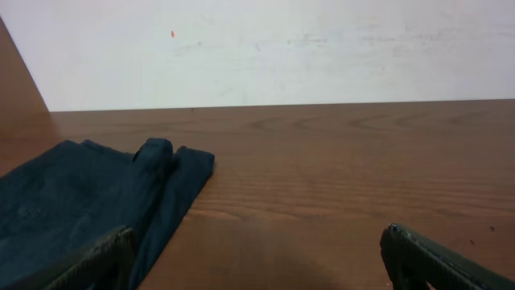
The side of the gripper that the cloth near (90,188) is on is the left.
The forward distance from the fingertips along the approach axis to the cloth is 20.9 cm.
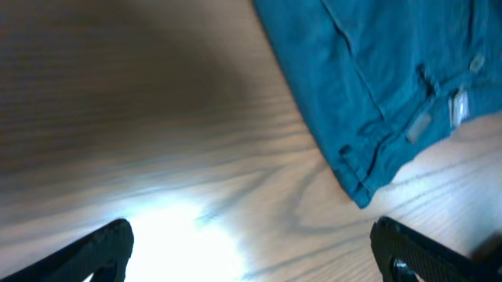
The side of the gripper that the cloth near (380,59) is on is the right.
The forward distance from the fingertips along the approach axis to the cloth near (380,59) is 16.6 cm.
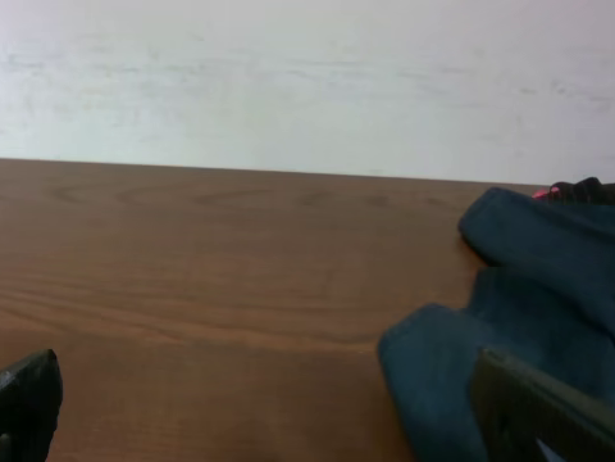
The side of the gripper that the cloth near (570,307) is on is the right.
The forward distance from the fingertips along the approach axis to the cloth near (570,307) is 19.9 cm.
